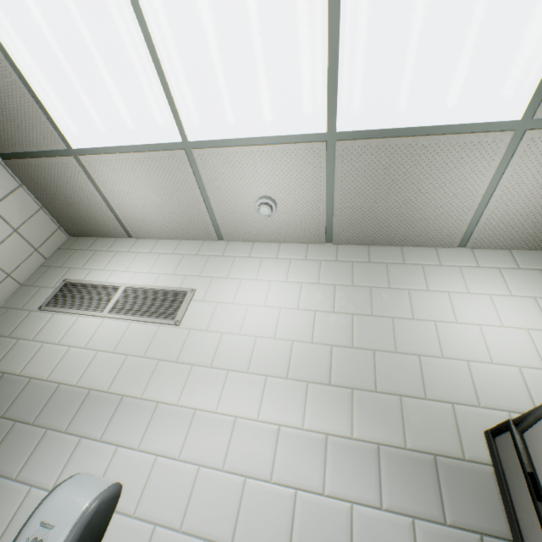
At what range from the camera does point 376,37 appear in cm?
130

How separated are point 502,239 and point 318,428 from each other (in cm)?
187

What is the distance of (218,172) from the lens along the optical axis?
6.64ft

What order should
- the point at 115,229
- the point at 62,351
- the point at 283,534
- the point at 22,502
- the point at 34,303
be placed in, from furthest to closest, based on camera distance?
the point at 115,229 > the point at 34,303 > the point at 62,351 > the point at 22,502 > the point at 283,534

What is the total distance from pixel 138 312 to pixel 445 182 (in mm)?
2365

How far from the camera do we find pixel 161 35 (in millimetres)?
1463

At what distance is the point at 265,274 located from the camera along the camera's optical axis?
7.23 feet

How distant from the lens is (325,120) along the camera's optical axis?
1618 millimetres

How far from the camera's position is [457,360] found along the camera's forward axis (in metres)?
1.56

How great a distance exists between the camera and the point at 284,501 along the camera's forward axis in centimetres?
125

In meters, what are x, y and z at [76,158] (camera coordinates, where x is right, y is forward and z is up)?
(-1.58, 2.20, 0.91)

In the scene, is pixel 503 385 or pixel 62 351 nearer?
pixel 503 385

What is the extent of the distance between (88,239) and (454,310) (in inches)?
134

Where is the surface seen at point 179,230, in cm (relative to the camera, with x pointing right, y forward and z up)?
(-87, 258, 38)

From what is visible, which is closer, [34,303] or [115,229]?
[34,303]

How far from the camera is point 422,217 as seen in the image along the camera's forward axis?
1.97 m

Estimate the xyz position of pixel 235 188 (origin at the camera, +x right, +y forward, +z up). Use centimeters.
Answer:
(-28, 210, 64)

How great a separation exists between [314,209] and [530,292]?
5.02 ft

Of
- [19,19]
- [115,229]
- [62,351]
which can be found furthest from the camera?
[115,229]

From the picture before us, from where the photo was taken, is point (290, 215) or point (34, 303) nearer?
point (290, 215)

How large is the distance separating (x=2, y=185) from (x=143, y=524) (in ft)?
9.31

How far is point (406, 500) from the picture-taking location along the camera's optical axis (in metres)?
1.19

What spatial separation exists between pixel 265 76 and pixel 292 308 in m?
1.44
